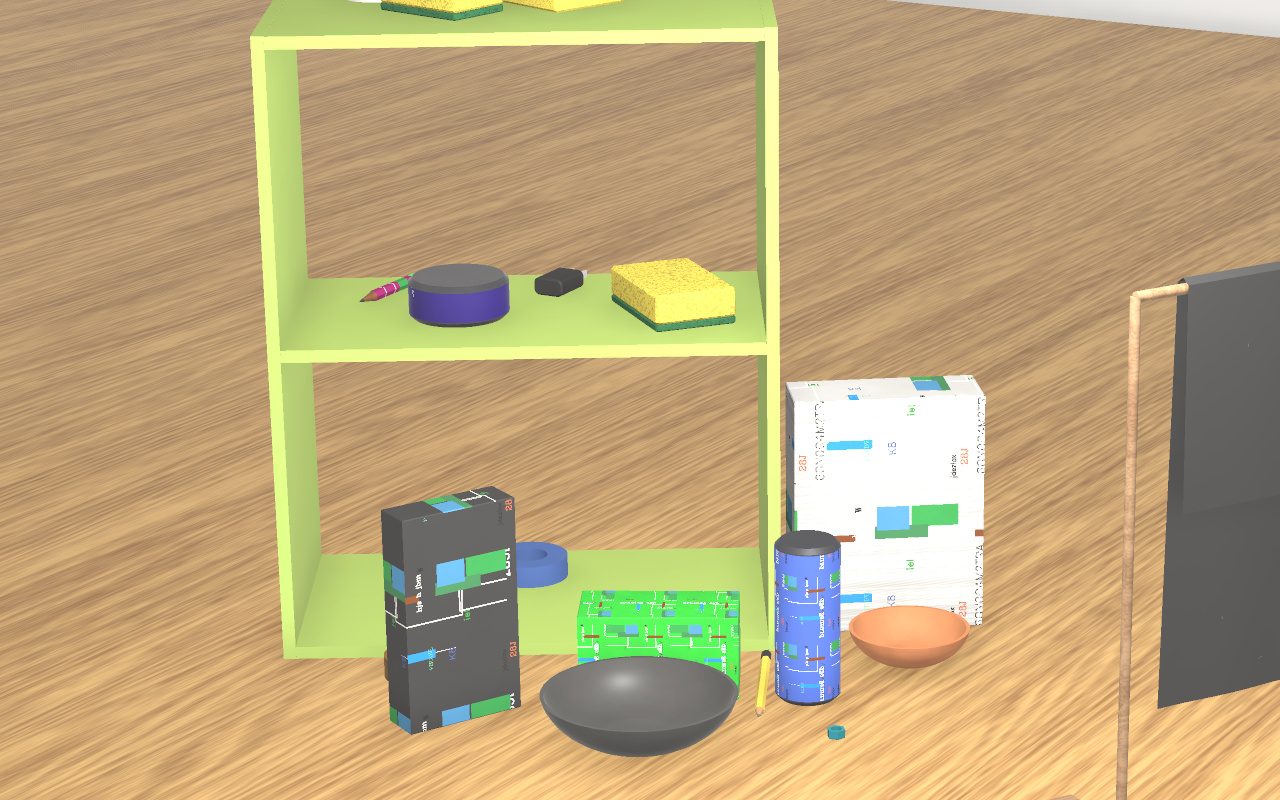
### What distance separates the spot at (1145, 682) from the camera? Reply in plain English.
The spot at (1145, 682) sits 2.61 m from the camera.

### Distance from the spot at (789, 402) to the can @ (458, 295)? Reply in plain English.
A straight line from the can @ (458, 295) to the spot at (789, 402) would be 0.29 m long.

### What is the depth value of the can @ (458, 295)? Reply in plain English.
The camera's distance to the can @ (458, 295) comes out to 2.66 m.

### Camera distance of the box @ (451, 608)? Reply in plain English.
The box @ (451, 608) lies at roughly 2.52 m from the camera.

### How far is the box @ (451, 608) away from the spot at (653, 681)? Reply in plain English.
From the box @ (451, 608) to the spot at (653, 681) it is 0.18 m.

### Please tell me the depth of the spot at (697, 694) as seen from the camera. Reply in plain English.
Relative to the camera, the spot at (697, 694) sits at a depth of 2.55 m.

